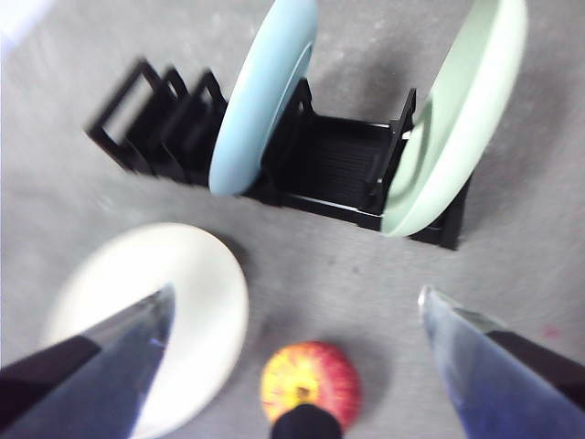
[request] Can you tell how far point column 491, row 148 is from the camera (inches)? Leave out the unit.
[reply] 16.0
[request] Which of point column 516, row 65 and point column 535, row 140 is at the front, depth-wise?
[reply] point column 516, row 65
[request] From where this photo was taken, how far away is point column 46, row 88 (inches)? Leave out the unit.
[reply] 25.6
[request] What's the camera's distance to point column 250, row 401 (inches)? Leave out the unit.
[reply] 13.8
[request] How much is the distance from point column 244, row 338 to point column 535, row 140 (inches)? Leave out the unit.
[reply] 13.1
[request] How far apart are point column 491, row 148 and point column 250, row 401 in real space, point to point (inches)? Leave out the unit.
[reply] 12.8
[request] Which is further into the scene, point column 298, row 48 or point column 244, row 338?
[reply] point column 244, row 338
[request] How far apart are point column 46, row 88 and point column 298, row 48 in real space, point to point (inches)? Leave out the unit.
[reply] 20.9
